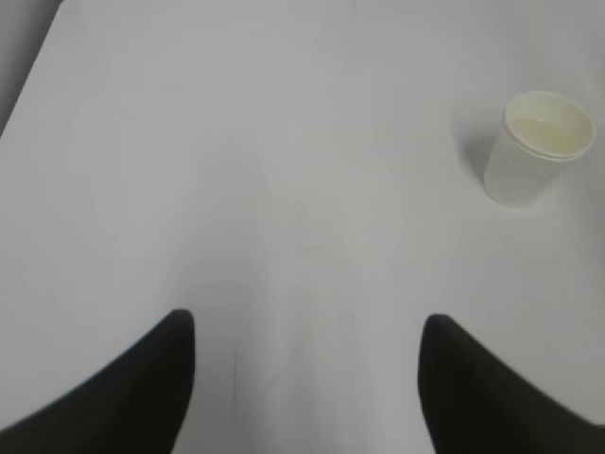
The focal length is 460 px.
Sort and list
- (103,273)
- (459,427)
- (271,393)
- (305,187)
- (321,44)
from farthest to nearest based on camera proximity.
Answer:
(321,44), (305,187), (103,273), (271,393), (459,427)

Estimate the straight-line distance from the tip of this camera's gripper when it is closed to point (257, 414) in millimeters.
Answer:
228

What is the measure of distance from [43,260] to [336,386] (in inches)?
10.30

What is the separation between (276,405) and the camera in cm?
32.3

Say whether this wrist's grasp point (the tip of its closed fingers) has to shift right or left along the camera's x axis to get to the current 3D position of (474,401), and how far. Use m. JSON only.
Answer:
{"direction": "right", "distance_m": 0.030}

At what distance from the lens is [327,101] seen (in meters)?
0.511

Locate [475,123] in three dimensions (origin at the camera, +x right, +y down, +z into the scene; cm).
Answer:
(18.2, -9.2, 49.0)

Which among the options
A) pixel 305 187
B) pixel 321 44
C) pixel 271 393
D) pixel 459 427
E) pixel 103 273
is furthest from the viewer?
pixel 321 44

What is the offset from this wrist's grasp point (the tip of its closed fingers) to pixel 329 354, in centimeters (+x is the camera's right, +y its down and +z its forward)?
(1.8, 7.3, 22.3)

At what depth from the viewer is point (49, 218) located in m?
0.419

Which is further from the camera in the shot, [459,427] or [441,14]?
[441,14]

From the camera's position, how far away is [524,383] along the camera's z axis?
0.085m

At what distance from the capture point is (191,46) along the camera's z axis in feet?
1.879

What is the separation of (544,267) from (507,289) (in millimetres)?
42

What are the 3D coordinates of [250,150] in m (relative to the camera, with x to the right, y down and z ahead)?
(-0.052, -0.061, 0.468)

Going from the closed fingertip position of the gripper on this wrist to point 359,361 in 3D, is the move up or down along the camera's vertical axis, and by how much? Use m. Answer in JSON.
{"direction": "down", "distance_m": 0.078}

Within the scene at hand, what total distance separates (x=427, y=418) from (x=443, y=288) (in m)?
0.276

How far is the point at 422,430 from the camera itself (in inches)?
12.31

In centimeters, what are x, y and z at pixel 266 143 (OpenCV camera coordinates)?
(-3.7, -7.0, 47.5)

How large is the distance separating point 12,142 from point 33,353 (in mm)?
238

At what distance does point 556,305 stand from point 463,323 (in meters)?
0.076

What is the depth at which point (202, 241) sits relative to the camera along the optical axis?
403 mm

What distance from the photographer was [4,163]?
458 mm

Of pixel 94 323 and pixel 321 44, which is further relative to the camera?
pixel 321 44

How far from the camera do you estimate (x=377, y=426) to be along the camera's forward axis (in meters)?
0.314

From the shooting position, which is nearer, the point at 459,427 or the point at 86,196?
the point at 459,427

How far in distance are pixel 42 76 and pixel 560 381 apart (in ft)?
1.942
